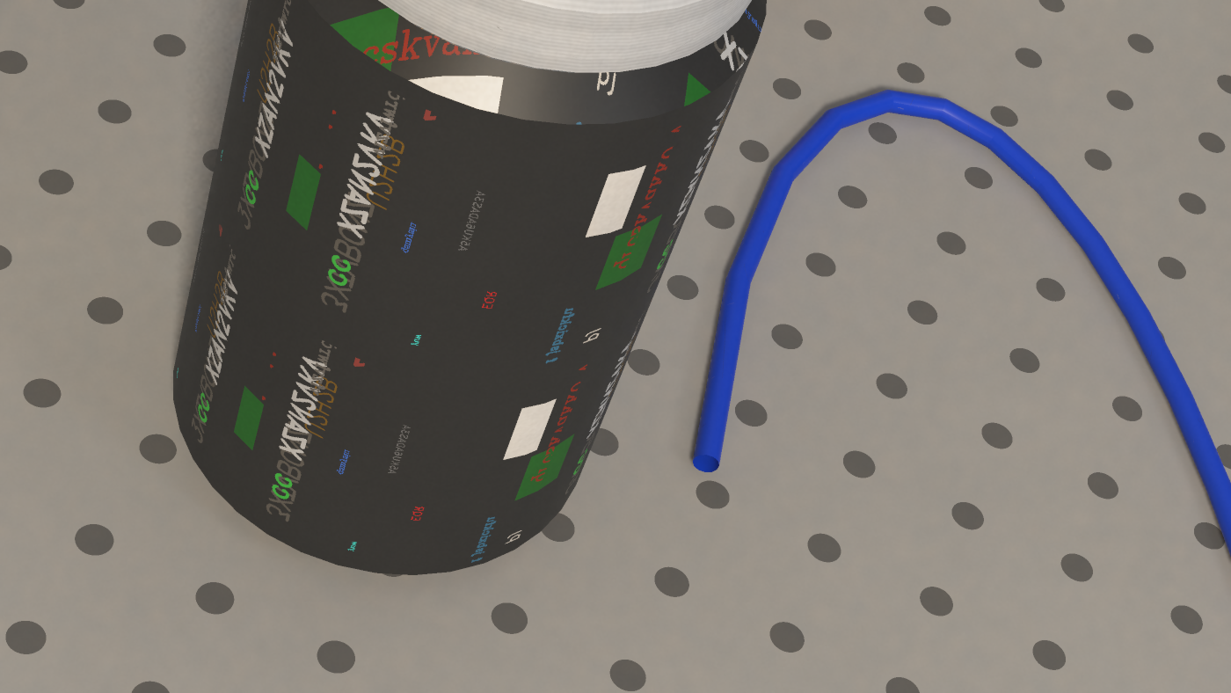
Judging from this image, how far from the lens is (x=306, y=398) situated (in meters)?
0.395

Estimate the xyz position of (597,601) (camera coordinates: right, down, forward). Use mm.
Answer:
(-3, 44, 438)

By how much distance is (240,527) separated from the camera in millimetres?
429

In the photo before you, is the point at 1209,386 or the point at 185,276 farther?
the point at 1209,386

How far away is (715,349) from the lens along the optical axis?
47.9cm

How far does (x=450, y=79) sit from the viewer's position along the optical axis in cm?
34.2

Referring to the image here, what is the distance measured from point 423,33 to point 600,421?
105mm

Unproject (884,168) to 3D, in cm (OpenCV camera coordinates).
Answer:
(5.6, -3.7, 53.0)

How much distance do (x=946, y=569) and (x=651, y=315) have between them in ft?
0.246

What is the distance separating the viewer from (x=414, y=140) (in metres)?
0.349

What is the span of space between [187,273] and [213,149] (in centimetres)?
3.3

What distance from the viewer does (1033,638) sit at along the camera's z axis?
45.8 centimetres

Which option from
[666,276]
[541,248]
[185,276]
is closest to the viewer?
[541,248]

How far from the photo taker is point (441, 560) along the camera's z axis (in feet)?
1.388

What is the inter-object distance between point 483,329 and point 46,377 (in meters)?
0.101

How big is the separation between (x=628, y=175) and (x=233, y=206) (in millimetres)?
67

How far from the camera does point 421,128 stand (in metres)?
0.347

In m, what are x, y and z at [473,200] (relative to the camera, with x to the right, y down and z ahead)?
(-0.020, -0.021, 0.355)

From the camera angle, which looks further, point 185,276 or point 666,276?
point 666,276

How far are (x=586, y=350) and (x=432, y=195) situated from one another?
0.048 m

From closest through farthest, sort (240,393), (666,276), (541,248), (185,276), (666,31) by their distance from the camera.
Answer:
(666,31)
(541,248)
(240,393)
(185,276)
(666,276)

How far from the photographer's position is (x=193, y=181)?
1.565 feet
